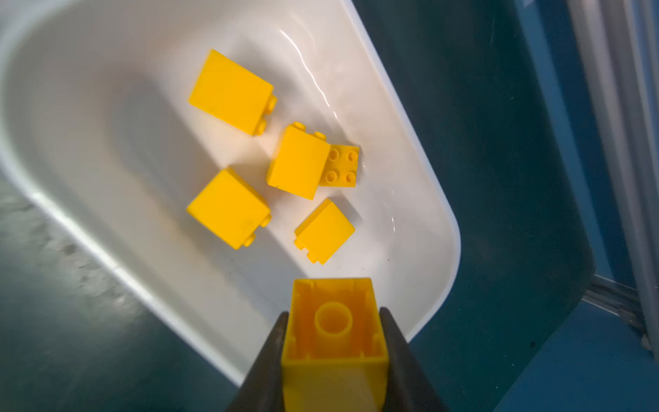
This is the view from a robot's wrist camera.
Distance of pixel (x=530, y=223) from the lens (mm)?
Around 294mm
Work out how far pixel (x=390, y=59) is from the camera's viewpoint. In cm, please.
Around 19.6cm
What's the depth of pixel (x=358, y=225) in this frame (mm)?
Around 212mm
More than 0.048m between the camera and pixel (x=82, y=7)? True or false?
True
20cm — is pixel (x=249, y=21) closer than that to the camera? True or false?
True
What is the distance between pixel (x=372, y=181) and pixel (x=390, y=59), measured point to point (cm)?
Around 9.9cm
